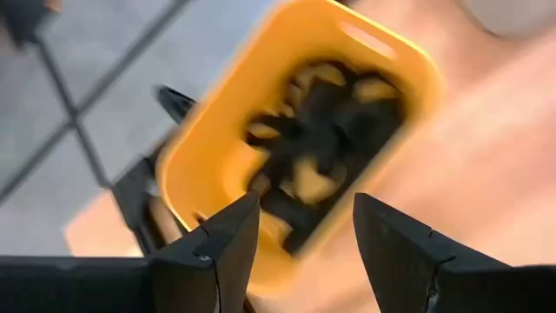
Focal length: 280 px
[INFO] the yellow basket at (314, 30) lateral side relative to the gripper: Right.
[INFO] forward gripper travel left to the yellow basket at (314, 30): 0.157 m.
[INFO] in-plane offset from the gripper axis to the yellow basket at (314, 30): Right: 0.017 m, then up: 0.076 m.
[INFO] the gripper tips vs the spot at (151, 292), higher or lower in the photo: Higher.
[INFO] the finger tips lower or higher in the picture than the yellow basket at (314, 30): Lower.
